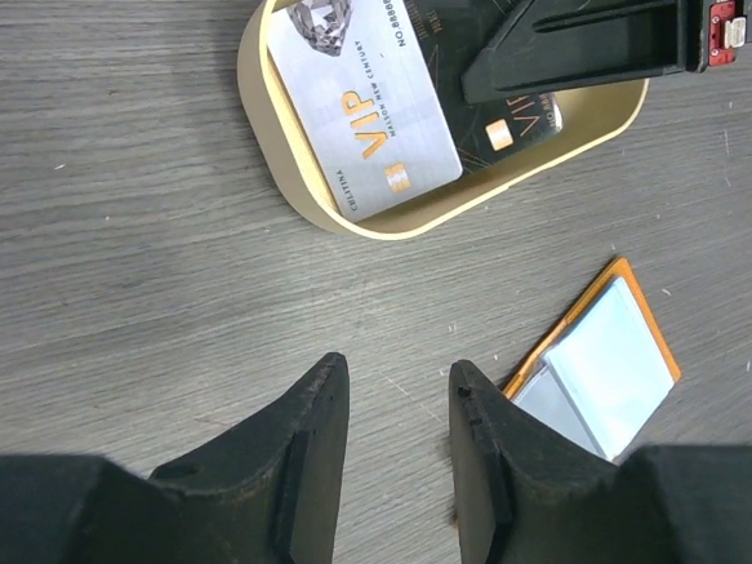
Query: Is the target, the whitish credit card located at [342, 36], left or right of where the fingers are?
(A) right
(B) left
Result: B
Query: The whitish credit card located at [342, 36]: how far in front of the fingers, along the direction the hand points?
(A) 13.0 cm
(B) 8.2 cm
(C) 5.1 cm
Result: A
